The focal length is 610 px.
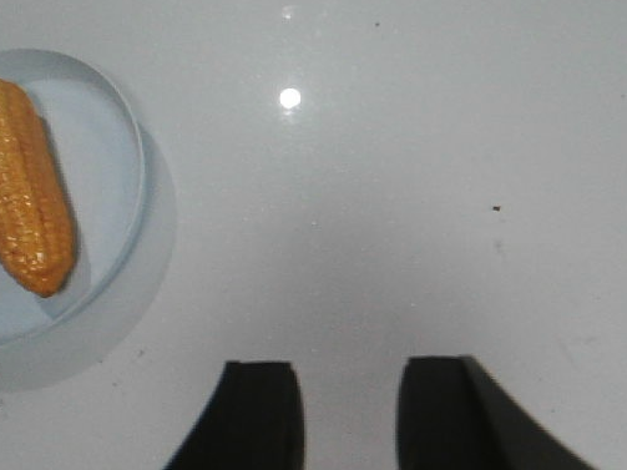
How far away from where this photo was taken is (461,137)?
338 mm

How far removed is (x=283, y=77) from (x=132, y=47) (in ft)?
0.341

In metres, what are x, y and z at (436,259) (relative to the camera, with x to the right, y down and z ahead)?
(0.065, 0.013, 0.322)

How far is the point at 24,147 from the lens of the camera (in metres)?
0.357

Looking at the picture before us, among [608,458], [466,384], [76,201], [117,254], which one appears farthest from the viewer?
[76,201]

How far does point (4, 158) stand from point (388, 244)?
21.7 centimetres

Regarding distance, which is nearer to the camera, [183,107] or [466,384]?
[466,384]

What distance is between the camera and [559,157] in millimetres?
324

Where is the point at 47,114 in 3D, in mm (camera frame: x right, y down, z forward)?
(-167, -76, 398)

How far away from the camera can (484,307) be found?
1.020 ft

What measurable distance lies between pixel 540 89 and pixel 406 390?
0.922 feet

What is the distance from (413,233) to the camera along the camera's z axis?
329mm

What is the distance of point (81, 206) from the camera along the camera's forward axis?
14.74 inches

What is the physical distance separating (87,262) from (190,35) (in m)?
0.154

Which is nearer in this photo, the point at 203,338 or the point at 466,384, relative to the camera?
the point at 466,384

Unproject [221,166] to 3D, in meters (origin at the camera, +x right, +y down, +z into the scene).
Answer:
(-0.054, -0.040, 0.363)

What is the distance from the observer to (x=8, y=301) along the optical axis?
366mm

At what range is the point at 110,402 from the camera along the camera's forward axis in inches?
13.28

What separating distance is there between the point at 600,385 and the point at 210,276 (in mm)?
208

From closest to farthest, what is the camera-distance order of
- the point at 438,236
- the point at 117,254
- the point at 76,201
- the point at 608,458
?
the point at 608,458
the point at 438,236
the point at 117,254
the point at 76,201

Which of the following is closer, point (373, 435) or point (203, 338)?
point (373, 435)

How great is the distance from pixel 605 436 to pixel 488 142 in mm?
159

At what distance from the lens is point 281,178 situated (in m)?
0.353
